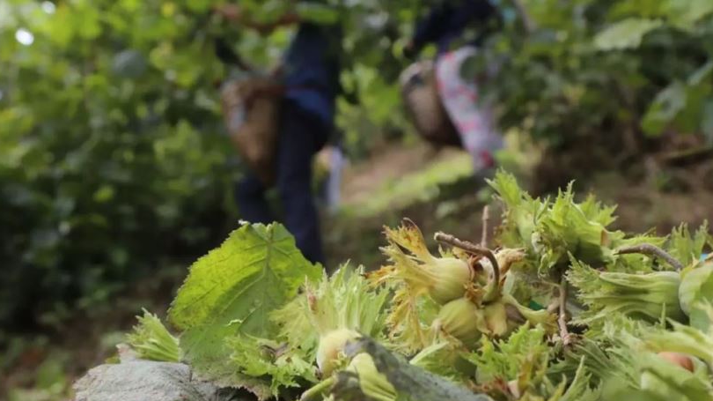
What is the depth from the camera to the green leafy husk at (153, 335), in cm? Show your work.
Opposite edges: (136, 315), (177, 362)
Physical size parallel to the image plane: about 4.4 cm
Size in the image = sqrt((177 - 136)^2 + (362 - 315)^2) = 62 px
Focal length: about 800 px
Distance = focal length * physical size / size in the image = 800 * 4.4 / 62 = 56.8 cm
